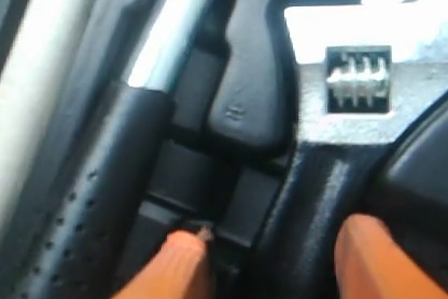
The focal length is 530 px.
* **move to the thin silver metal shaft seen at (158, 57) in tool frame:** Left by 0.03 meters, up by 0.04 meters and forward by 0.02 meters.
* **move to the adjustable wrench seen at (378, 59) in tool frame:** Right by 0.02 meters, up by 0.04 meters and forward by 0.02 meters.
